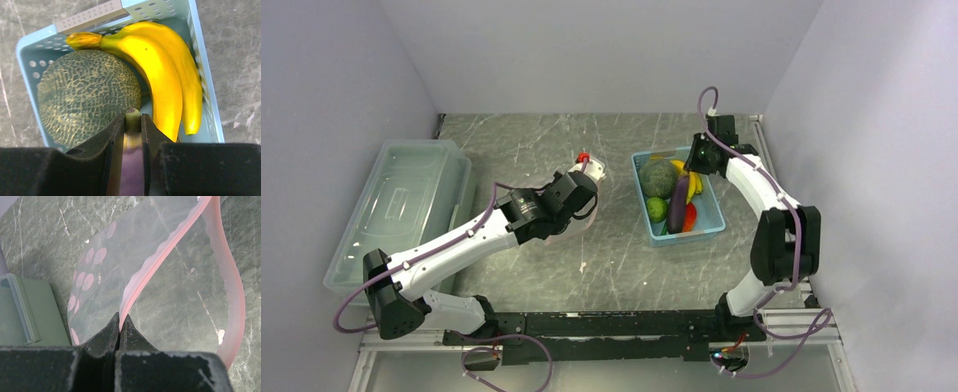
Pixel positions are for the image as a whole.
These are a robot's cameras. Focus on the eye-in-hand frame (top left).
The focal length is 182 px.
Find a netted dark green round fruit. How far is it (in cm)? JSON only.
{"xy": [86, 91], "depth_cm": 16.6}
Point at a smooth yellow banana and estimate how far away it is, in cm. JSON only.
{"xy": [161, 70], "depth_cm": 18.5}
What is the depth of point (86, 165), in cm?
4.4
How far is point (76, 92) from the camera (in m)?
0.17
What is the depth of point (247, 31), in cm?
22.2
